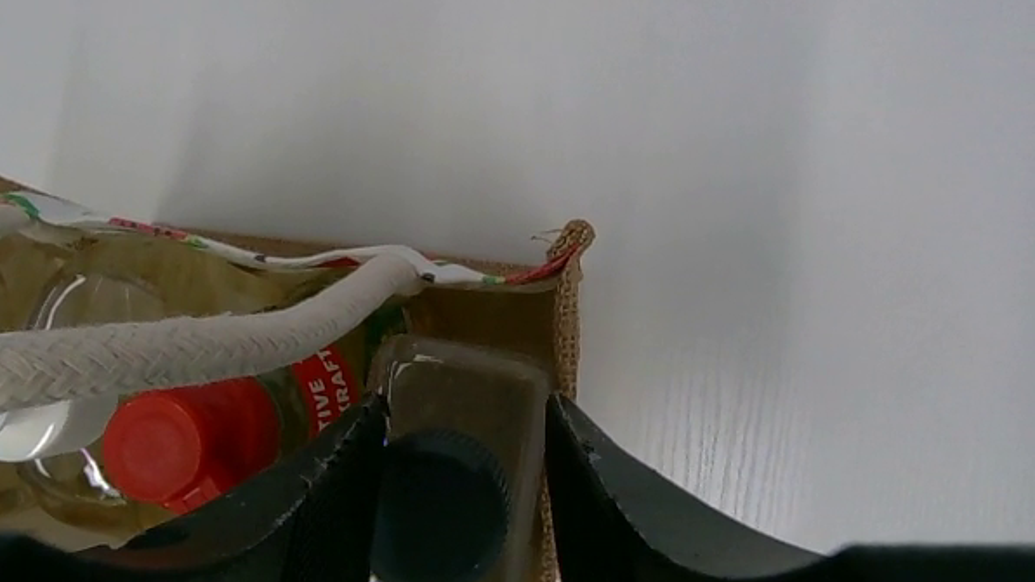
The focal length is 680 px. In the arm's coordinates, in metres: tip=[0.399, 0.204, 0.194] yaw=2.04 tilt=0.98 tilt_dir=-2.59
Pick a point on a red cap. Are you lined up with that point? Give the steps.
Red cap: pixel (179, 445)
Spot straight below the gripper: (466, 402)
Error right in the picture ≈ -0.047 m
Error up in the picture ≈ -0.007 m
Picture right, in the arm's axes = (cos(yaw), sin(yaw)) = (cos(2.04), sin(2.04)) = (-0.452, 0.892)
Picture up, in the arm's axes = (-sin(yaw), cos(yaw)) = (-0.892, -0.452)
Move = error right · picture right + error up · picture up = -0.047 · (-0.452, 0.892) + (-0.007) · (-0.892, -0.452) = (0.027, -0.039) m
Target = tip + move = (0.399, 0.204) + (0.027, -0.039) = (0.426, 0.165) m
Length of the move = √(0.027² + (-0.039)²) = 0.047 m
Lined up (within 0.02 m)? 0.047 ≥ 0.02, so no
